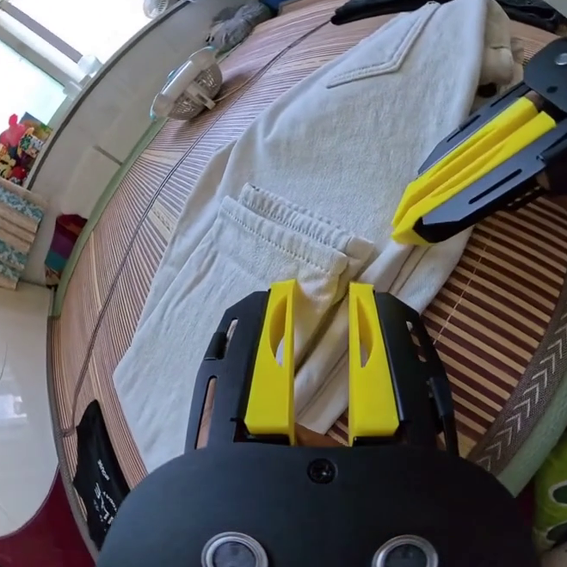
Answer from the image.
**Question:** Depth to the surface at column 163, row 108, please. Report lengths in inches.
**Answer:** roughly 25.5 in

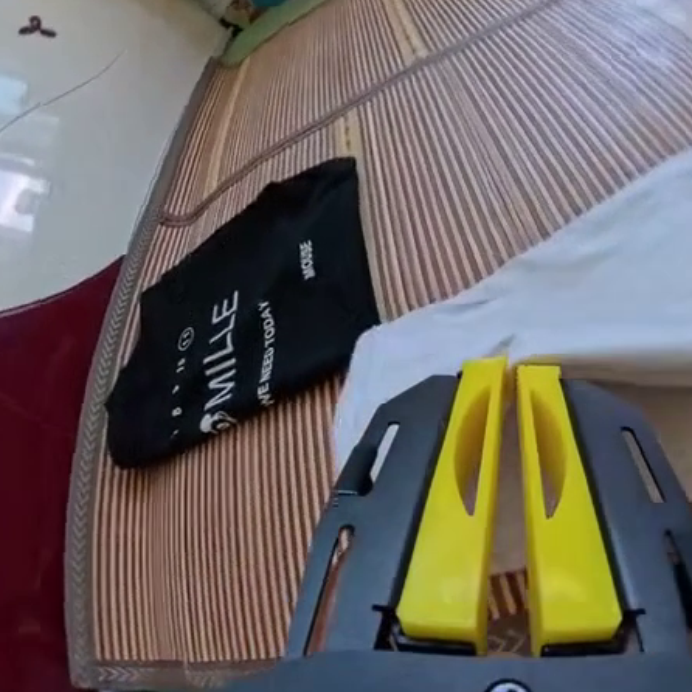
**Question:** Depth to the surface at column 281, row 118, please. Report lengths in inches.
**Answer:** roughly 32.7 in

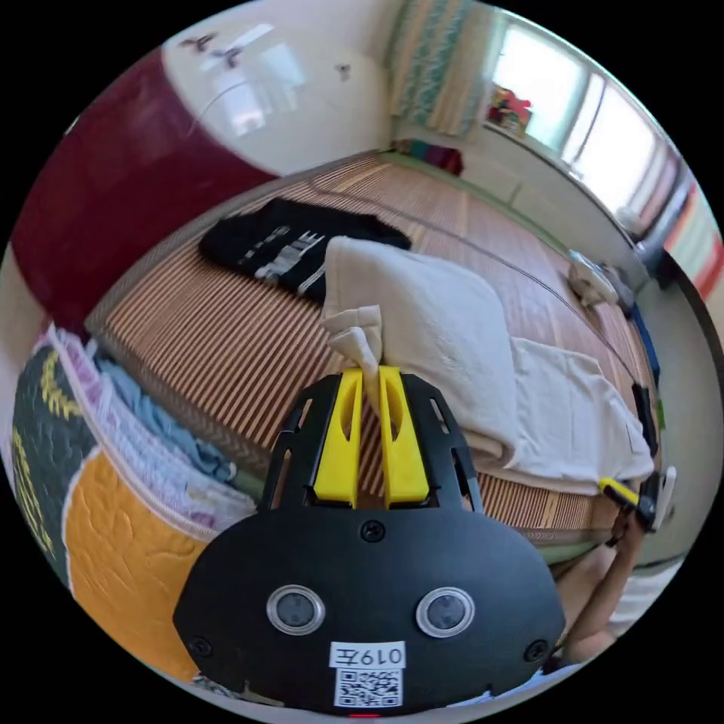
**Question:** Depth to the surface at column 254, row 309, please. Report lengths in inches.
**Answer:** roughly 13.0 in

